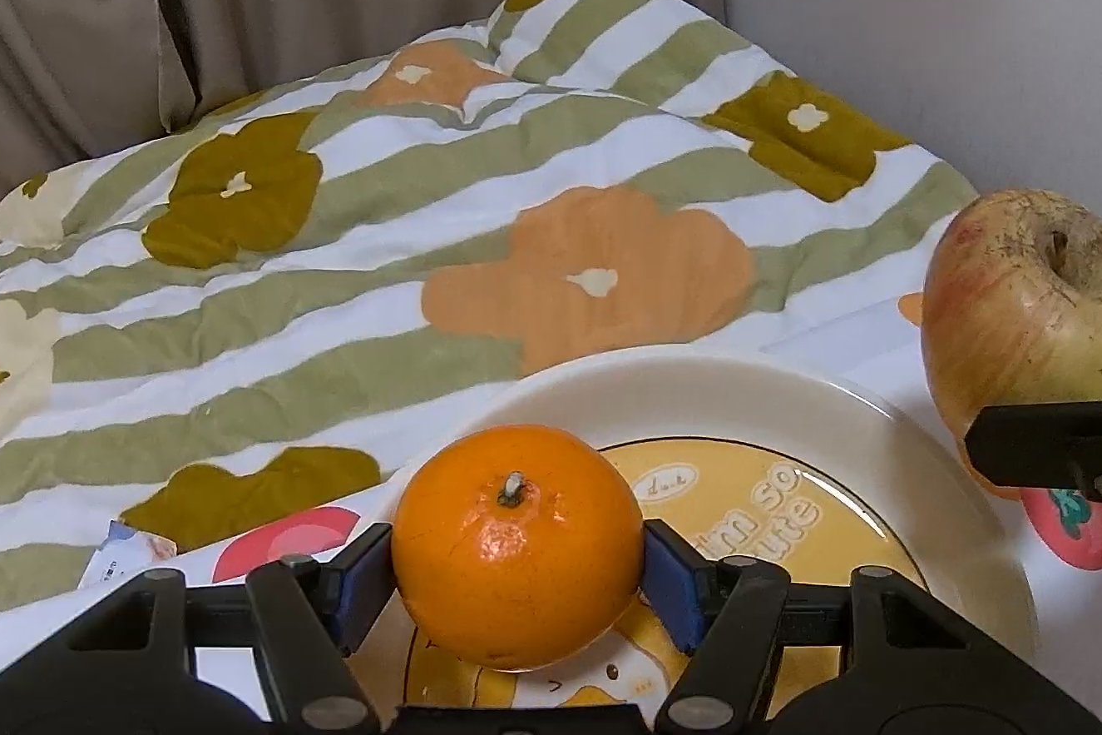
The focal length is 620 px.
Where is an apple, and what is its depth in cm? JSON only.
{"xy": [1041, 306], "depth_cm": 9.2}
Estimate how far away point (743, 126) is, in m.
0.663
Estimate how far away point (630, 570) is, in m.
0.131
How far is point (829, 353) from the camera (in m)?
0.242
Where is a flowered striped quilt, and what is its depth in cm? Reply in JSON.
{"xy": [195, 336], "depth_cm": 56.2}
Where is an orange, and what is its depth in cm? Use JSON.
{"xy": [515, 531], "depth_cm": 12.4}
